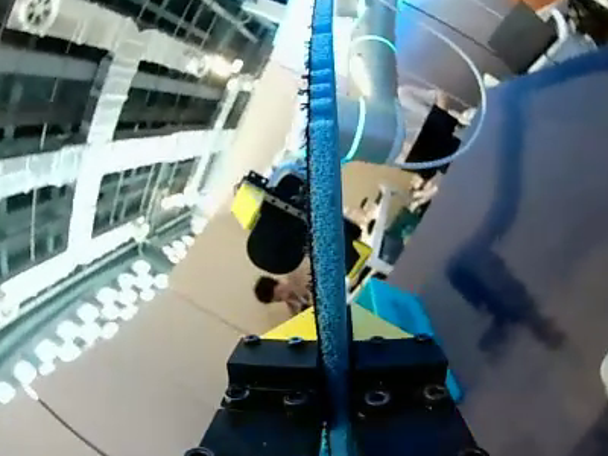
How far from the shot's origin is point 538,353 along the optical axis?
12.11 inches

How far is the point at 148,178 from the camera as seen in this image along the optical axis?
226.72 inches

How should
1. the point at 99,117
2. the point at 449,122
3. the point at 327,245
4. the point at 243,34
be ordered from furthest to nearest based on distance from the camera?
the point at 243,34 > the point at 99,117 > the point at 449,122 > the point at 327,245

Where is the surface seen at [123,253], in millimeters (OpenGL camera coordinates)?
(-3758, -634, -5968)

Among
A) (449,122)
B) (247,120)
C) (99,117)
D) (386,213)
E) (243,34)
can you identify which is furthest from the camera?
(243,34)

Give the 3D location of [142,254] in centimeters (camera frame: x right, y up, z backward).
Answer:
(-343.5, -65.5, -622.4)

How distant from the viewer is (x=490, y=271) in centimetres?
50.9

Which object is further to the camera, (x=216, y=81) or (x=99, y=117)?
(x=216, y=81)

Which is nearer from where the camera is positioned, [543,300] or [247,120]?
[543,300]

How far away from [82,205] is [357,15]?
504.6cm

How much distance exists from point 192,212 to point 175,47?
3747mm

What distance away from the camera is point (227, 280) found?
260.9cm

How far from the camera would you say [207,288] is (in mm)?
2523

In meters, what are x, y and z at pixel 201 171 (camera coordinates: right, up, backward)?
(-2.268, 1.191, -6.738)

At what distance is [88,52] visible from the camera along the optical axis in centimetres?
320.9

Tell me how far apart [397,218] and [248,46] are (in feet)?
19.100

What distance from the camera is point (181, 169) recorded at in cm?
650.1

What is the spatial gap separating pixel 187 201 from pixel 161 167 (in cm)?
109.9

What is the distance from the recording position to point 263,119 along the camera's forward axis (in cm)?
238.2

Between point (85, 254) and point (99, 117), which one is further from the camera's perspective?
point (85, 254)

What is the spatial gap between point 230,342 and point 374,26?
7.436 feet

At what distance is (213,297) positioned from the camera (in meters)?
2.508

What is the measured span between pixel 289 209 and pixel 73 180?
4799 millimetres
